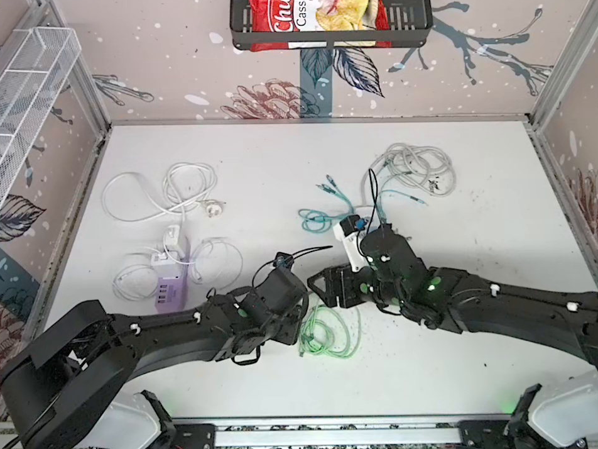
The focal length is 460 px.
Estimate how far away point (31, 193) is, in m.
0.978
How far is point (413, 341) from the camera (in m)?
0.861
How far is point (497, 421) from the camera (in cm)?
76.1
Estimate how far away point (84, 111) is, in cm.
122.0
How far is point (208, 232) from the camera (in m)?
1.024
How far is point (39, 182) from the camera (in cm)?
100.7
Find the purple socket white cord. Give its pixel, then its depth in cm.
(189, 187), 110.3 cm
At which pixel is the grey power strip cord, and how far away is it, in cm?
(428, 169), 113.2 cm
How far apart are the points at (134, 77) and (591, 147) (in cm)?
115.9
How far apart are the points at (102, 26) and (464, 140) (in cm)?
96.0
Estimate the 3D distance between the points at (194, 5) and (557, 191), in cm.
97.6
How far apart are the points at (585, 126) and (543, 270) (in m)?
0.372
